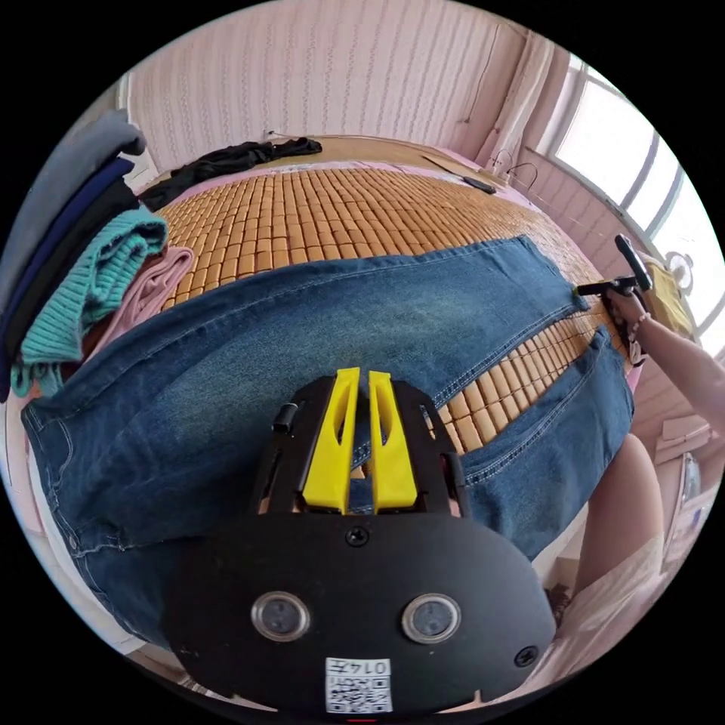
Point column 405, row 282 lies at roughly 0.259 meters from the camera.
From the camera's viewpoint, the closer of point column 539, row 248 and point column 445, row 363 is point column 445, row 363.
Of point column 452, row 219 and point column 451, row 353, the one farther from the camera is point column 452, row 219.
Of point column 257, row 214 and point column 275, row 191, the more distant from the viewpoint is point column 275, row 191.
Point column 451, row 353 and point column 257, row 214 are 0.419 meters apart.
